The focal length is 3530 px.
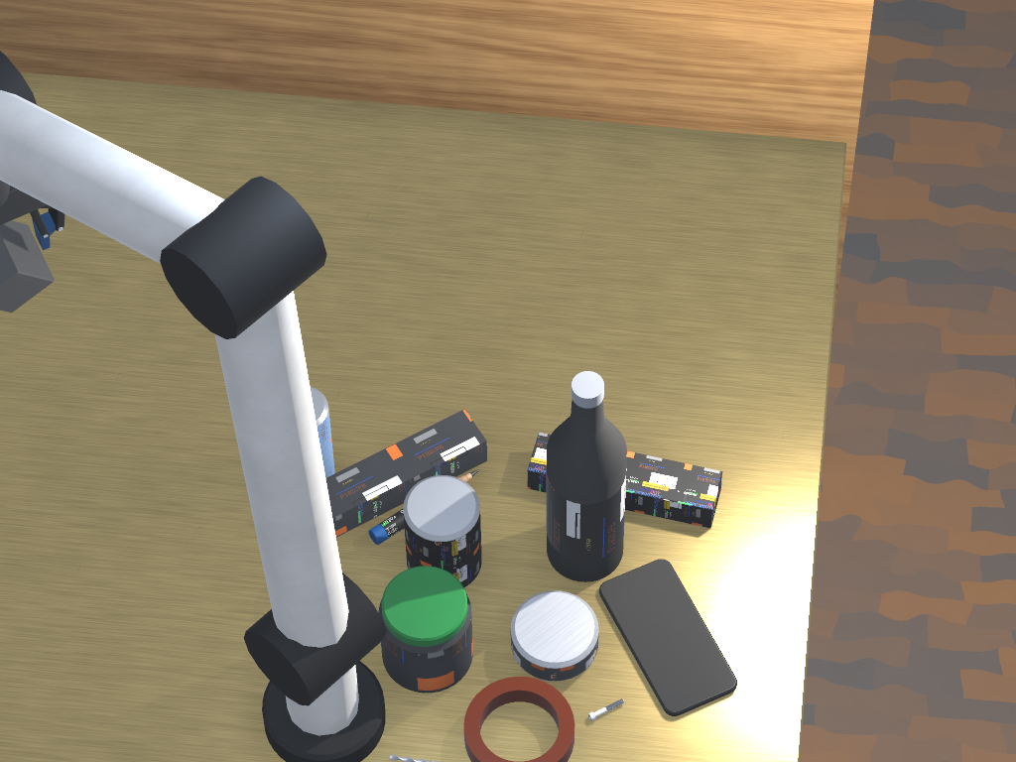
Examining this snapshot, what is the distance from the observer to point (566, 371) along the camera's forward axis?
3.595 meters

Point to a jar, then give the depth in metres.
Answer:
[427,629], 3.315 metres

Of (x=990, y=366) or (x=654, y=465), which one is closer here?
(x=654, y=465)

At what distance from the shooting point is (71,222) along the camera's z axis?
370.1 centimetres

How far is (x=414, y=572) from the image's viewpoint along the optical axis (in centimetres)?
334.8

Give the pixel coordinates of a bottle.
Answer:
[585,487]

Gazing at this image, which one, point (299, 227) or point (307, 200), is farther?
point (307, 200)

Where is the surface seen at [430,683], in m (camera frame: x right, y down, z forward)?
(-0.075, 0.289, 3.374)

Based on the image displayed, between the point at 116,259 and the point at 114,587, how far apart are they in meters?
0.392

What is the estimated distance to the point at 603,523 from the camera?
3.374 m

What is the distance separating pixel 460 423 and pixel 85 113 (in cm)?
58.4

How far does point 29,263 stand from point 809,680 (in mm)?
1282

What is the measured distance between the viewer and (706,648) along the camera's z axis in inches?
134.34

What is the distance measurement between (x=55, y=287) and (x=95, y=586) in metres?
0.362

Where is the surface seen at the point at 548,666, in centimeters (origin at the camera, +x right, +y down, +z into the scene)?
(3.8, 27.3, 337.7)

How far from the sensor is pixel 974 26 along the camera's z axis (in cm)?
463.5

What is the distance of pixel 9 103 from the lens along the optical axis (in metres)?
2.894

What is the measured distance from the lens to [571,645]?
3.385 metres

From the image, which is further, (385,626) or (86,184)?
(385,626)
